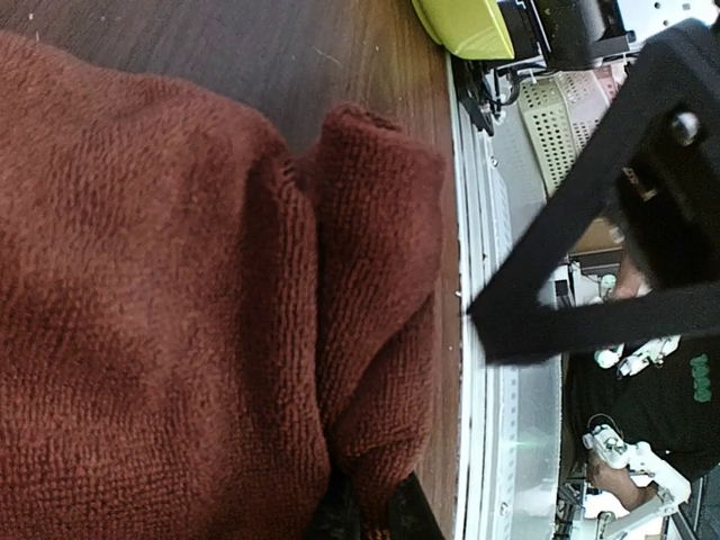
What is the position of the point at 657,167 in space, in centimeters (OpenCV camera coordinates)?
(6.1, -2.4, 6.2)

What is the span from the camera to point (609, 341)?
0.207 feet

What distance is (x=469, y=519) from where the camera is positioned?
190 millimetres

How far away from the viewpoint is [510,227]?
33.5cm

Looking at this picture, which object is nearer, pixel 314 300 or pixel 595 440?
pixel 314 300

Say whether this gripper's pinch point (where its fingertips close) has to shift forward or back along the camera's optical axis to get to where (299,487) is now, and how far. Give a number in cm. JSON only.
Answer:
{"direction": "back", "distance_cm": 2.0}

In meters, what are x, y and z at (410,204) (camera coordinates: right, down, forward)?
(0.008, -0.016, 0.075)

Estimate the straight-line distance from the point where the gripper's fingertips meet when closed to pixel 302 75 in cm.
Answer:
12.5

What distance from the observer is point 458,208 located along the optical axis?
22.2 centimetres

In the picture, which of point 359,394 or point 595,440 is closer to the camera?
point 359,394

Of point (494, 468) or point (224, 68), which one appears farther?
point (494, 468)

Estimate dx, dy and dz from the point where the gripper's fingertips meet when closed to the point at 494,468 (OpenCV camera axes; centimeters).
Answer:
(8.4, 7.5, 13.5)

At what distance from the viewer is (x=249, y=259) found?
7.5cm

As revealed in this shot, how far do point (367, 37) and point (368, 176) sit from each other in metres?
0.126

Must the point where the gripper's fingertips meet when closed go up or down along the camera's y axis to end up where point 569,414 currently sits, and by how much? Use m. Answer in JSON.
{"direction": "down", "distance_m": 0.286}

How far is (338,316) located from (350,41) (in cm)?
12.7

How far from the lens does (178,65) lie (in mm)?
72

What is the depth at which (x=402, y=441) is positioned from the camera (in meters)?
0.078

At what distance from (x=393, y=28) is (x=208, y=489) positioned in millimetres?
225

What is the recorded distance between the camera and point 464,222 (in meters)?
0.227

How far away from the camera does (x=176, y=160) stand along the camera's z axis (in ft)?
0.200

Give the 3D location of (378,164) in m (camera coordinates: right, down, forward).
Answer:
(0.002, -0.023, 0.071)

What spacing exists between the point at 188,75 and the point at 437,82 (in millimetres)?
197

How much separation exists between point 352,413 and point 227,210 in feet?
0.164

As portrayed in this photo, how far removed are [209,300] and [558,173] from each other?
76.6cm

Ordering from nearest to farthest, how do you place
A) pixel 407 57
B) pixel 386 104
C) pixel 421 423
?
pixel 421 423
pixel 386 104
pixel 407 57

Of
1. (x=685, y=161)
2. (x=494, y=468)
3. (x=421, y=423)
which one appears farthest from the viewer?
(x=494, y=468)
